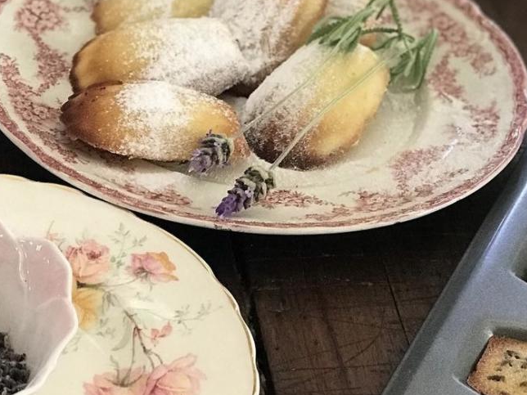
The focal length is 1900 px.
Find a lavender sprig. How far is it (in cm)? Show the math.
Position in the image: (246, 190)
Endpoints: (217, 215), (271, 170)
Span in pixels = sqrt((271 - 217)^2 + (215 - 170)^2) = 70 px
Actual span ≈ 2.9 cm
Distance = focal length * actual span / span in pixels = 1900 * 2.9 / 70 = 78.7 cm
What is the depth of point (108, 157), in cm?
82.8
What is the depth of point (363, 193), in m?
0.83
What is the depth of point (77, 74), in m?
0.87
